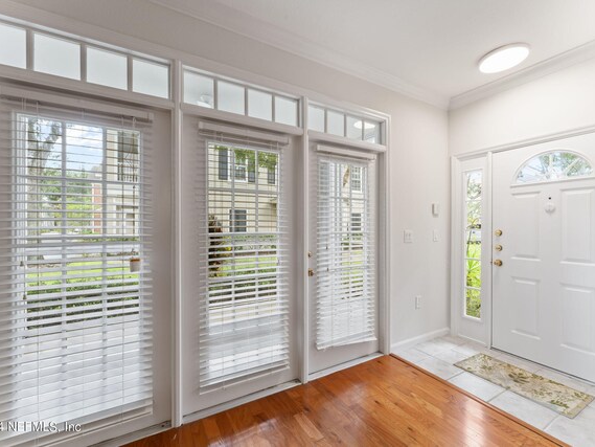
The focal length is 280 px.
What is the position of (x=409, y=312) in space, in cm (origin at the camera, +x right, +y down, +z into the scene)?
(114, 90, 279)

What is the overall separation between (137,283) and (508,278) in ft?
10.3

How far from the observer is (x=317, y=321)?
2.27m

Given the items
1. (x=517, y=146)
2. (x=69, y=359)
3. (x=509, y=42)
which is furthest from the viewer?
(x=517, y=146)

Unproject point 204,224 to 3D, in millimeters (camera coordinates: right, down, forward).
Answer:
(-616, 7, 1830)

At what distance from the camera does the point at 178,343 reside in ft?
5.56

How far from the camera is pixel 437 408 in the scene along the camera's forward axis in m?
1.87

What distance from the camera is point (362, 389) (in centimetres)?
208

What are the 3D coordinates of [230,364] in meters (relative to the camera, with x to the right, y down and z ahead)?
(-0.46, 0.98, 1.92)

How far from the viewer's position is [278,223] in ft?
6.84

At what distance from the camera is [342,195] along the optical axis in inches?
94.2

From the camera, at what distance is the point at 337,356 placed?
2.40 m

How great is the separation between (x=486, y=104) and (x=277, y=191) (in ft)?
7.73

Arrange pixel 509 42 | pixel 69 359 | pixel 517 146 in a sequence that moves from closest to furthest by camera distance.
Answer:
pixel 69 359 → pixel 509 42 → pixel 517 146

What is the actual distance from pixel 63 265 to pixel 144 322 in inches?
20.9

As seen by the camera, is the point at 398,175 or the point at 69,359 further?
the point at 398,175

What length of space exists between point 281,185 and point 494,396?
2188 millimetres

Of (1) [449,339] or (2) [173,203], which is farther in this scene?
(1) [449,339]

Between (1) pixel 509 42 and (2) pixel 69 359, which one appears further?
(1) pixel 509 42

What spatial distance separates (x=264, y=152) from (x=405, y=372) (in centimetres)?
214

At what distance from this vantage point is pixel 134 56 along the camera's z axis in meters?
1.64

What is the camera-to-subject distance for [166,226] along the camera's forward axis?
1.71 m

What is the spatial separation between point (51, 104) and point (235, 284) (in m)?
1.42
